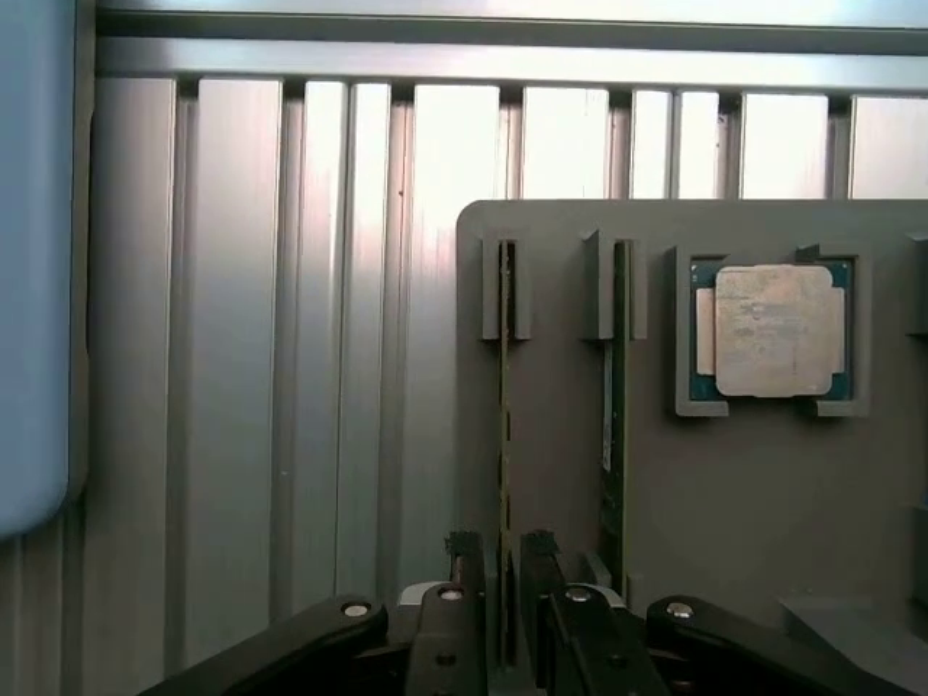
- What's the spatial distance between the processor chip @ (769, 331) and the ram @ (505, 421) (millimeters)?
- 92 millimeters
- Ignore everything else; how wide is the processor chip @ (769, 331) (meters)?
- 0.042 meters
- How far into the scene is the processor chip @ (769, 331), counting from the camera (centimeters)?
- 18.6 centimeters
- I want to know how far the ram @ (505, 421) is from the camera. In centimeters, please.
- 18.1 centimeters
